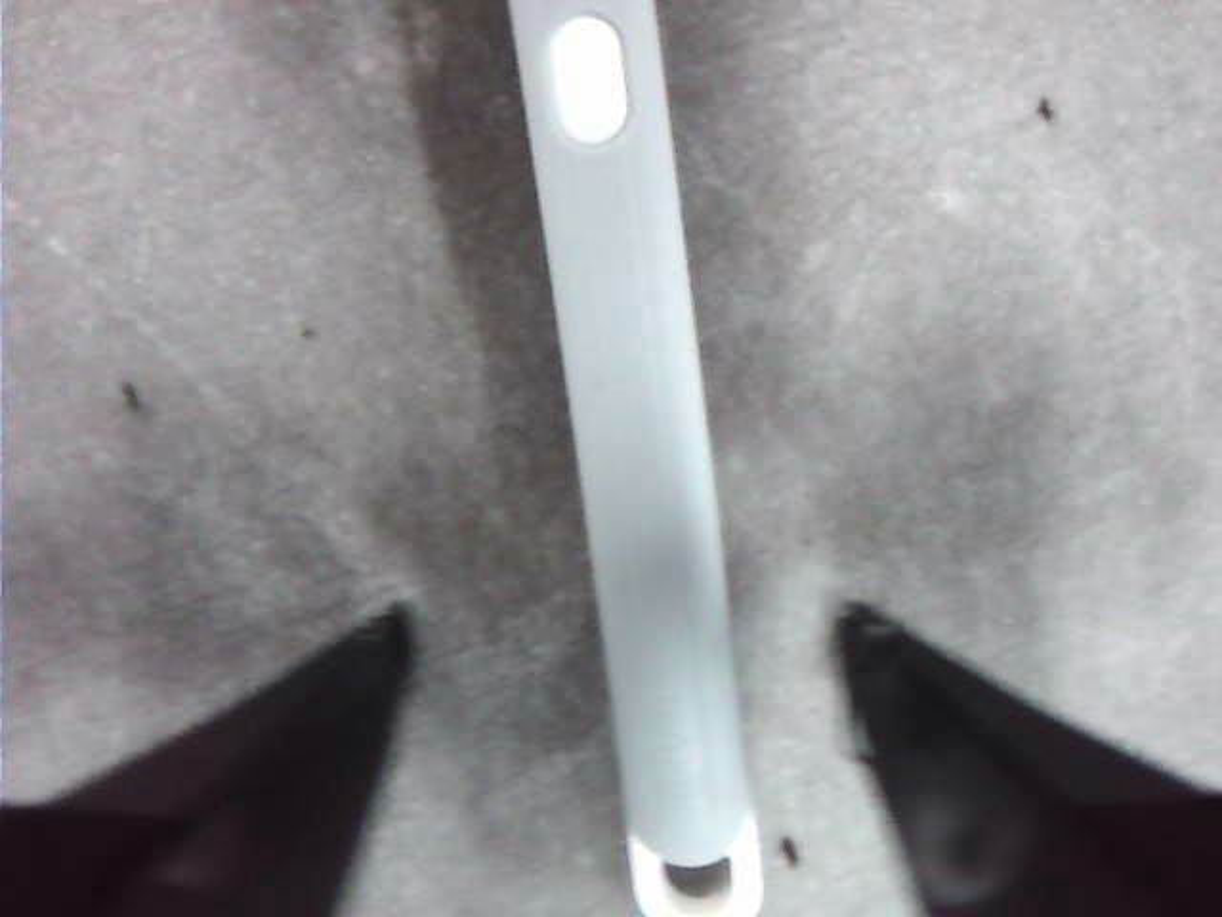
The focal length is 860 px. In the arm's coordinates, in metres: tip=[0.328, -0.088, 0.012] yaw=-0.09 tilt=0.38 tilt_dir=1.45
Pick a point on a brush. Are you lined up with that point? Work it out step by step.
Brush: pixel (640, 497)
Where the gripper would land: (624, 635)
Error right in the picture: about 0.002 m
Error up in the picture: about 0.021 m
Picture right, in the arm's axes = (cos(yaw), sin(yaw)) = (cos(-0.09), sin(-0.09)) = (0.996, -0.090)
Picture up, in the arm's axes = (-sin(yaw), cos(yaw)) = (0.090, 0.996)
Move = error right * picture right + error up * picture up = 0.002 * (0.996, -0.090) + 0.021 * (0.090, 0.996) = (0.004, 0.021) m
New position = tip + move = (0.328, -0.088) + (0.004, 0.021) = (0.332, -0.067) m
Distance to move = sqrt(0.004^2 + 0.021^2) = 0.021 m
Lined up (within 0.02 m)? 0.021 >= 0.02, so no
